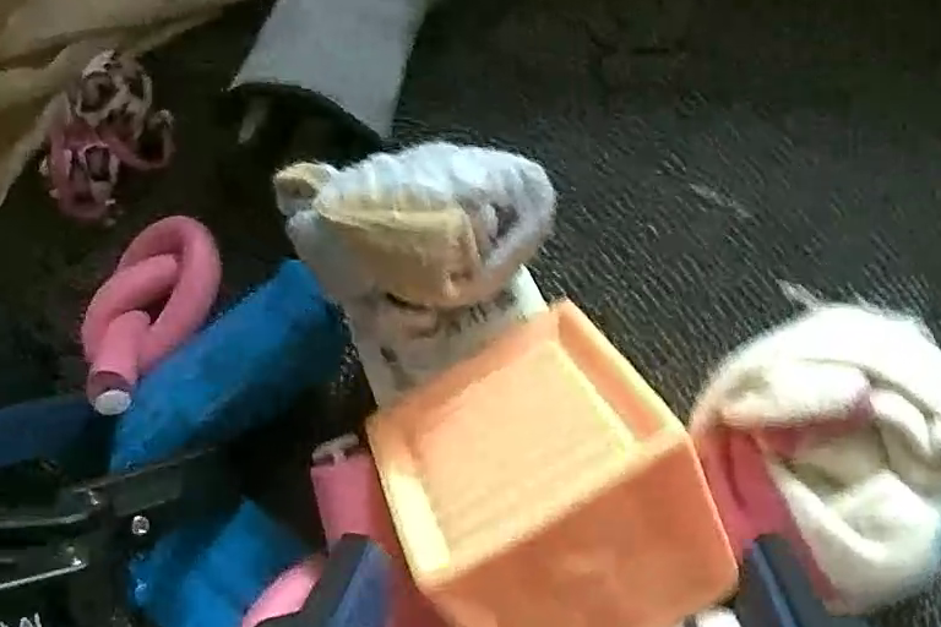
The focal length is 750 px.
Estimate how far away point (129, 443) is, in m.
0.187
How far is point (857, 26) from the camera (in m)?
0.245
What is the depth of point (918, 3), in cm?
24.7
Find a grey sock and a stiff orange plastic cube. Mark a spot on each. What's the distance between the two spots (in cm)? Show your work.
Grey sock: at (333, 42), depth ≈ 21.8 cm
Stiff orange plastic cube: at (545, 490), depth ≈ 12.7 cm
Difference in the image plane ≈ 14.2 cm
Depth difference = 21.8 - 12.7 = 9.1 cm
Straight-line distance = √(difference in the image plane² + depth difference²) = √(14.2² + 9.1²) = 16.9 cm
